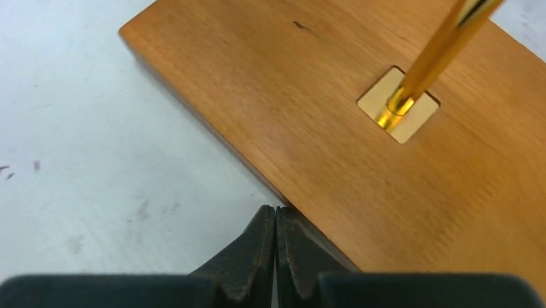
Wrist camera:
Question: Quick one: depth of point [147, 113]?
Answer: About 16.6 centimetres

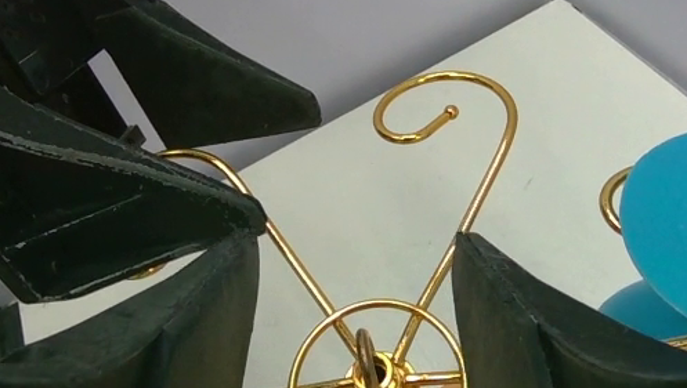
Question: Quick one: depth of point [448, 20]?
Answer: About 67.5 centimetres

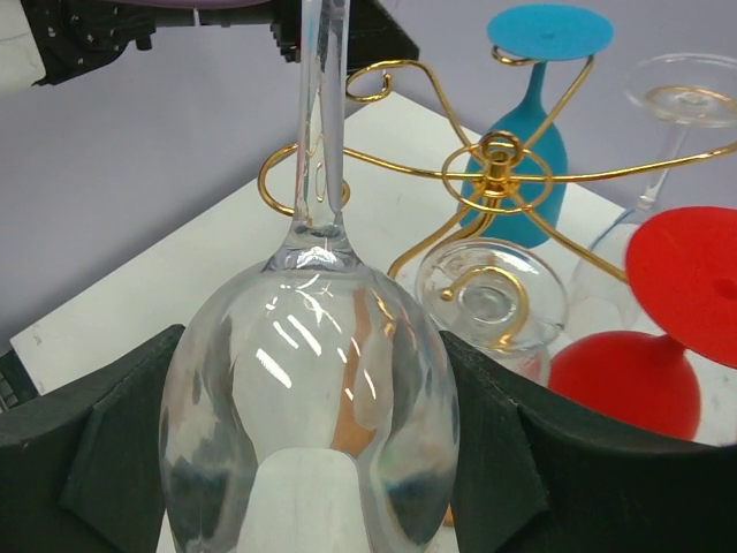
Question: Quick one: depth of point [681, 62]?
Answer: About 29.3 centimetres

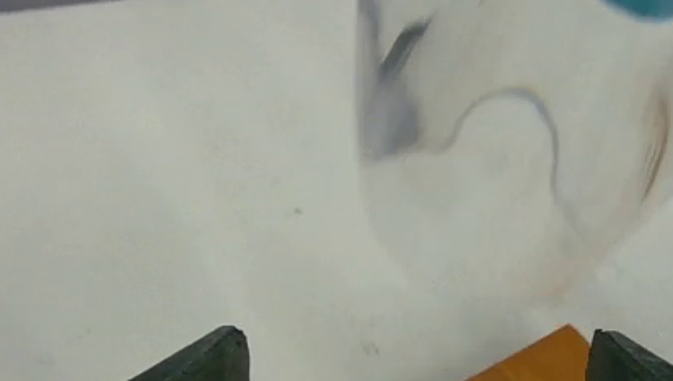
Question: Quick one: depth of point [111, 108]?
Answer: About 39.9 centimetres

